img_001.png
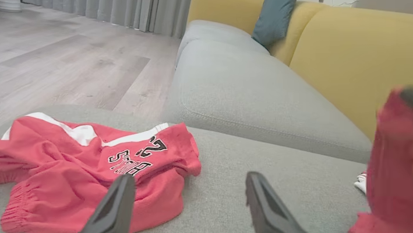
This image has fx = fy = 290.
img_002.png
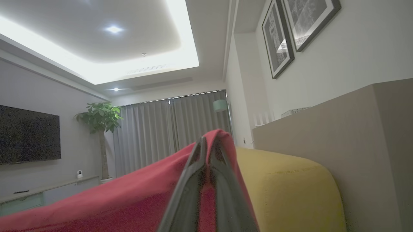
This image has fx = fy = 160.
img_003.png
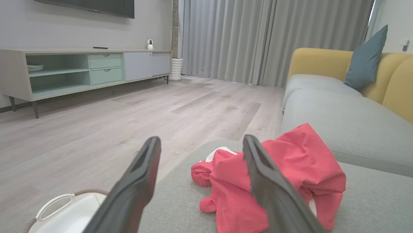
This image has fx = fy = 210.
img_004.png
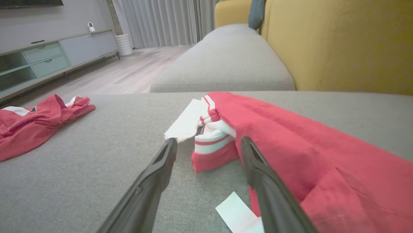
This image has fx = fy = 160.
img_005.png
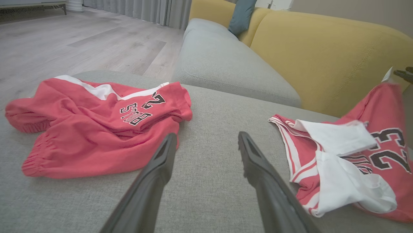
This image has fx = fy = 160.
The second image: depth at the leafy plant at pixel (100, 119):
320 centimetres
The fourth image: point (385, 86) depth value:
41 centimetres
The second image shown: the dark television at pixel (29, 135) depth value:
207 centimetres
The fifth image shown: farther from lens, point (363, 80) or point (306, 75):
point (306, 75)
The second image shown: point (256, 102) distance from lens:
195 centimetres
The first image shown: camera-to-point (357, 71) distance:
104 centimetres
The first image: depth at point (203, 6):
286 centimetres
